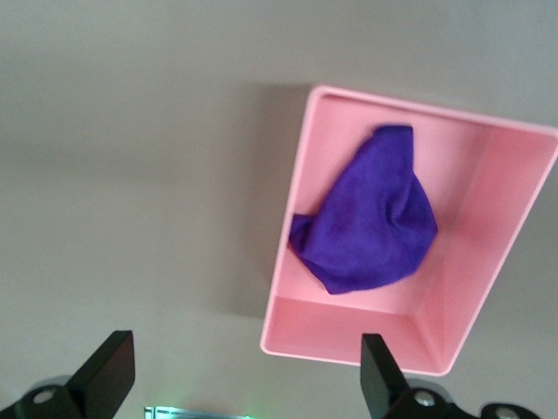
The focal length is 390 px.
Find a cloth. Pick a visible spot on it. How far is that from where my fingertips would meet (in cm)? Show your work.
Where the fingertips would meet: pixel (251, 340), depth ≈ 16.4 cm
Cloth: pixel (370, 234), depth ≈ 49.4 cm
Ahead = object depth - fingertip depth = 49.4 - 16.4 = 33.0 cm
Right of the fingertips ≈ 13.1 cm
Down from the fingertips ≈ -1.6 cm
Straight-line distance = sqrt(ahead^2 + right^2 + down^2) = sqrt(33.0^2 + 13.1^2 + (-1.6)^2) = 35.5 cm
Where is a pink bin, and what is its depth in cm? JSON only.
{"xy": [480, 166], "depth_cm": 46.8}
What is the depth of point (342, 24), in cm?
40.8
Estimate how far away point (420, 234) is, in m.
0.490
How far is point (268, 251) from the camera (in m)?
0.526
